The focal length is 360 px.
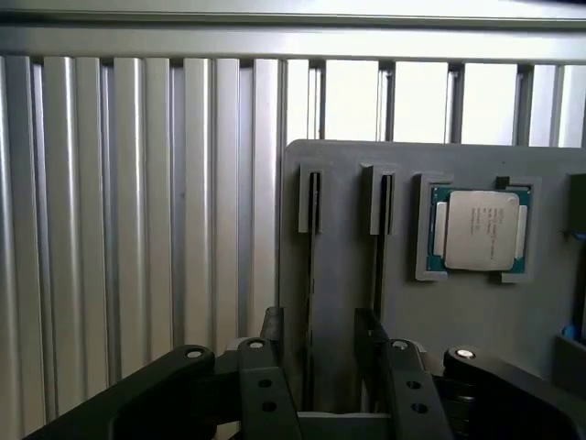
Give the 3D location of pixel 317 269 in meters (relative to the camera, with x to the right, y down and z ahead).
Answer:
(0.014, 0.026, 0.207)

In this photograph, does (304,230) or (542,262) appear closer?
(304,230)

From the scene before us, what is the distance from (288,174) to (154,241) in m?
0.089

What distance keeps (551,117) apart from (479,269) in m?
0.100

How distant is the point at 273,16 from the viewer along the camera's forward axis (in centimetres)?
20.3

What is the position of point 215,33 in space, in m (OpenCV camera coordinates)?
(-0.044, -0.108, 0.204)

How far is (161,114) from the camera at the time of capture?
20.7 cm

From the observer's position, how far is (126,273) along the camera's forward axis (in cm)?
21.4

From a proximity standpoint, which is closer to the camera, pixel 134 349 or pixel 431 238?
pixel 431 238

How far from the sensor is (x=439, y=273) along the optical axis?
0.195m

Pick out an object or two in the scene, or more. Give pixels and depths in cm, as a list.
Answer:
- fixture (347,184): 20.3 cm

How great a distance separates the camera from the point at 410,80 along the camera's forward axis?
204mm

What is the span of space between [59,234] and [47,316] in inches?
2.04

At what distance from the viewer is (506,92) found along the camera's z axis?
0.205 metres

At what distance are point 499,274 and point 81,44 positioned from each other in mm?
269

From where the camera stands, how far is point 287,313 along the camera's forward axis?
212 mm

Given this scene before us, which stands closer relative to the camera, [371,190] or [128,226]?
[371,190]

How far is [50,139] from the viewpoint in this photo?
0.209m
